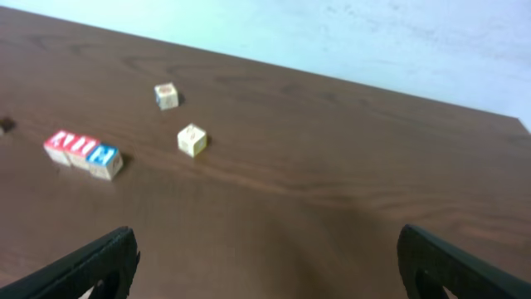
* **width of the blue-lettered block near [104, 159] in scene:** 0.05 m
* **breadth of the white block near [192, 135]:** 0.04 m
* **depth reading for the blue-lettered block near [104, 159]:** 0.34 m
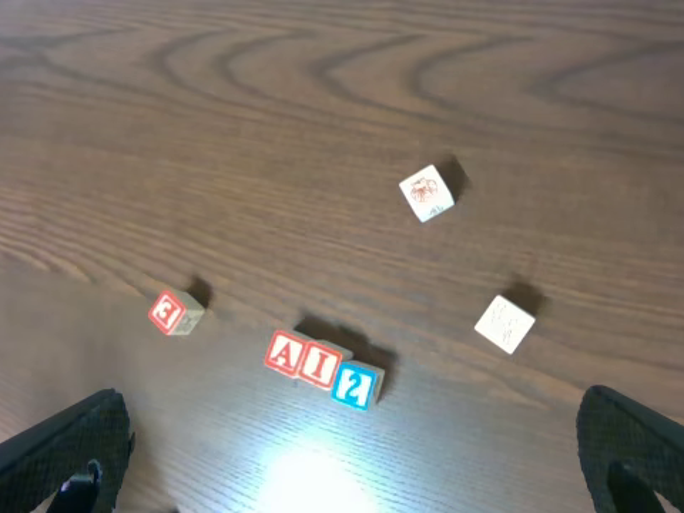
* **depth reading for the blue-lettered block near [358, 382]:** 0.34 m
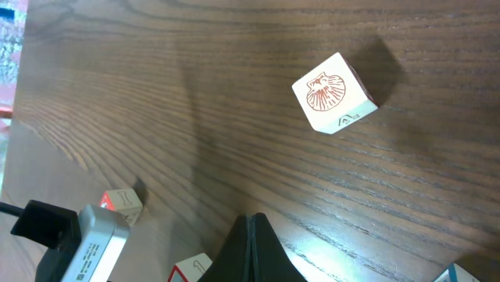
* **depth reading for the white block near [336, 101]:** 0.13 m
